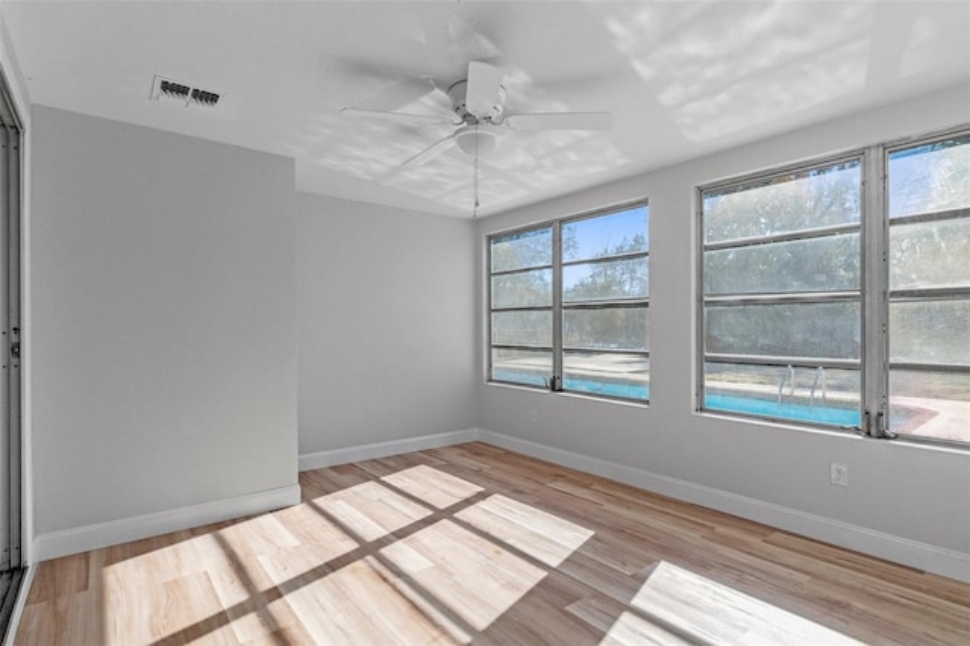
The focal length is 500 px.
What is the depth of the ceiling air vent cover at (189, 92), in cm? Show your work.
Opposite edges: (151, 86), (217, 104)
Actual span ≈ 37.2 cm
Span in pixels = √((217 − 151)² + (104 − 86)²) = 68 px
Depth = focal length × actual span / span in pixels = 500 × 37.2 / 68 = 273.5 cm
